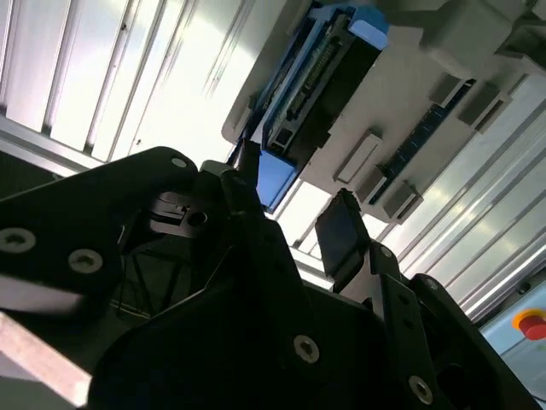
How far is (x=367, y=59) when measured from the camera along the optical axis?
14.4 cm

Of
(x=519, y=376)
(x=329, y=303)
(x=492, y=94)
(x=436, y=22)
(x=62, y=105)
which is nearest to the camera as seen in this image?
(x=329, y=303)

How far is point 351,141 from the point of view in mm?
314

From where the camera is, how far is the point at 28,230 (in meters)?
0.062

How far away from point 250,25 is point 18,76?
20.5 centimetres

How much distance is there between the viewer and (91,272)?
2.40 inches

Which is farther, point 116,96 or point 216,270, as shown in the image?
point 116,96

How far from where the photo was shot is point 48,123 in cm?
31.2

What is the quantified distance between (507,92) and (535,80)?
2.9 cm

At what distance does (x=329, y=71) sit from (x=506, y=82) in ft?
0.772

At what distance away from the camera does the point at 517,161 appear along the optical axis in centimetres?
33.7

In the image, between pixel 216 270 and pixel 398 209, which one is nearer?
pixel 216 270

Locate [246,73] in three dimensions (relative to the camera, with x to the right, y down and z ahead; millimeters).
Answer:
(-22, -112, 292)

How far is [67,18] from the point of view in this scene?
10.55 inches

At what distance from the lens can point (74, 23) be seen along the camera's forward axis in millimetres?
270

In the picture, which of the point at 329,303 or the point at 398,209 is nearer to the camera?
the point at 329,303

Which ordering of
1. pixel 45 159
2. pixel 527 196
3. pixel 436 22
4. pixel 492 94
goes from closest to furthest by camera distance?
pixel 436 22, pixel 492 94, pixel 45 159, pixel 527 196

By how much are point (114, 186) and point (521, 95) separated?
359mm

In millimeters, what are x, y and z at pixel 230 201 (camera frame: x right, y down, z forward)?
(-12, -1, 102)

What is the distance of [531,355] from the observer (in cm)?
44.2

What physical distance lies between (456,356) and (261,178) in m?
0.108

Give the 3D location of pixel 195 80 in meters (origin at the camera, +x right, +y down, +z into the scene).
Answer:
(-0.066, -0.107, 0.294)

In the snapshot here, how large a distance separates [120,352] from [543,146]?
1.337 feet
